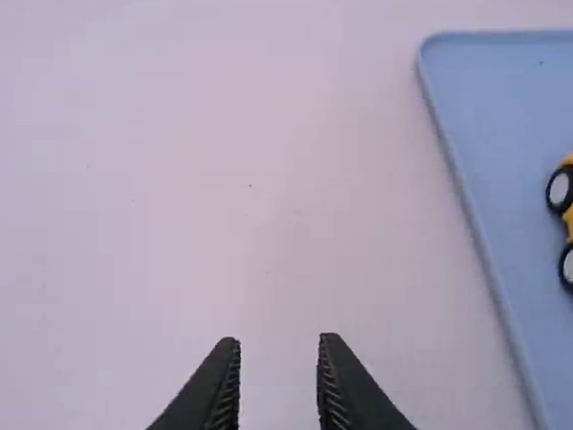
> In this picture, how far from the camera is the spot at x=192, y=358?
Approx. 0.194m.
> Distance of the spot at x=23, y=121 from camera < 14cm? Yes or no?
No.
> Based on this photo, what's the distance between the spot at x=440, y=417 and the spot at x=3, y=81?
Approx. 0.370m.
